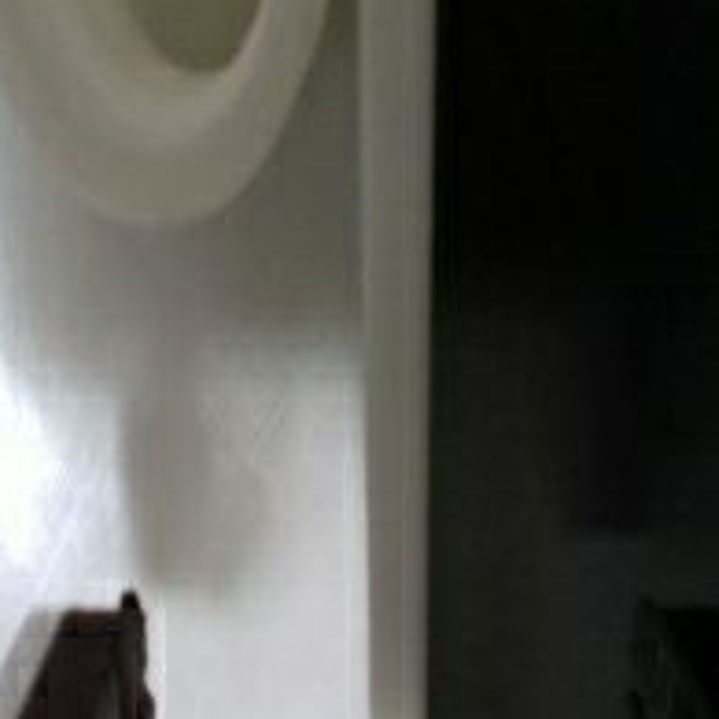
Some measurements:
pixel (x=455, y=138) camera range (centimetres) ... 8.6
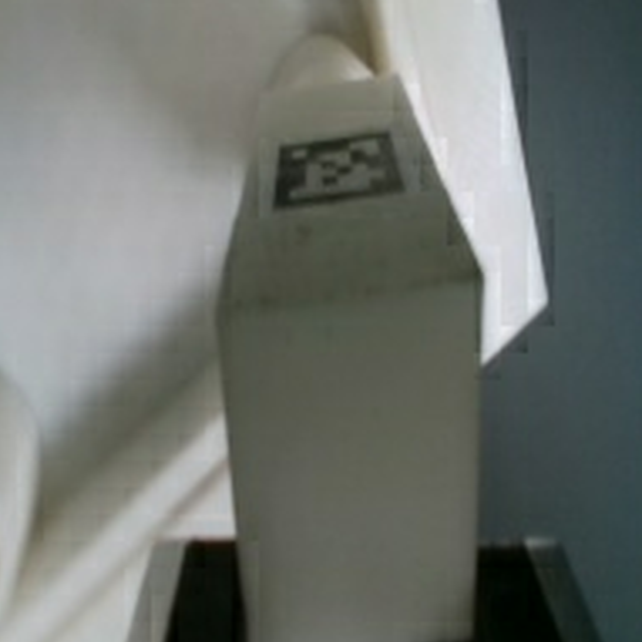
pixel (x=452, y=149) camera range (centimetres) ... 13.4
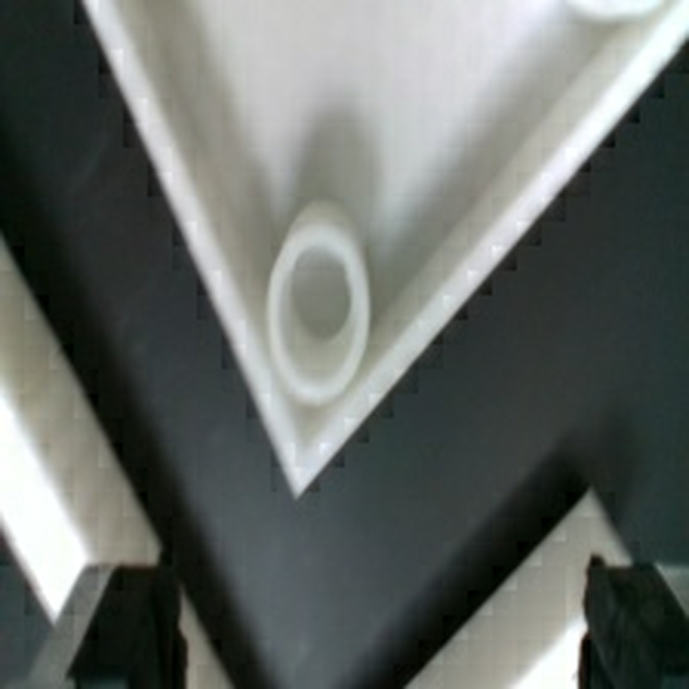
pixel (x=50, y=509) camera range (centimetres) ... 16.7
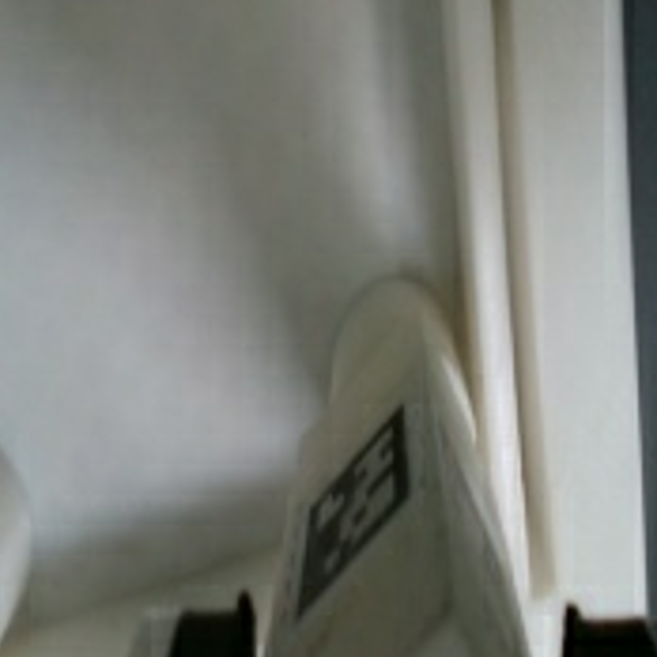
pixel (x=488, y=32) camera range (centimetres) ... 11.1
